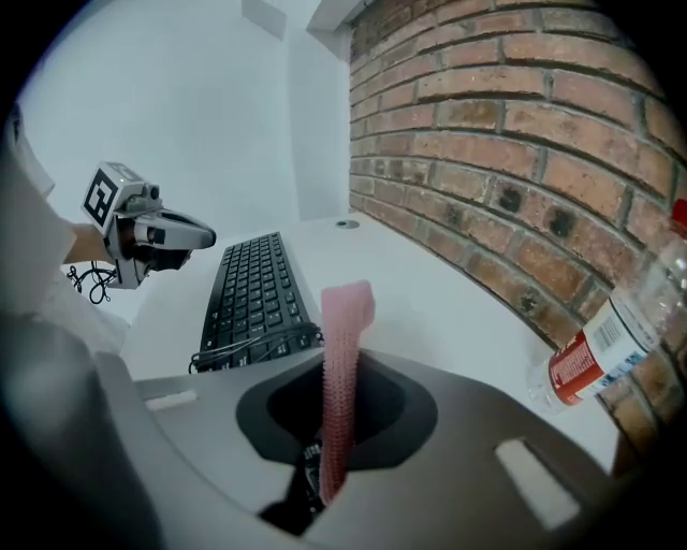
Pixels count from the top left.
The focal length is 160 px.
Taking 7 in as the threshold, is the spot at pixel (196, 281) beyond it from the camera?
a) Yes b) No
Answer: a)
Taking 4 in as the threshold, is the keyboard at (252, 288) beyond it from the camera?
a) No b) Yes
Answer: b)
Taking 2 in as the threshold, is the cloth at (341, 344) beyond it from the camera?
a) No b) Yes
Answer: b)
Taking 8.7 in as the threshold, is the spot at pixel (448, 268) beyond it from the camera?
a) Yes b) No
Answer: a)
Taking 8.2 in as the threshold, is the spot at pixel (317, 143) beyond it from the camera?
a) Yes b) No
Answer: a)
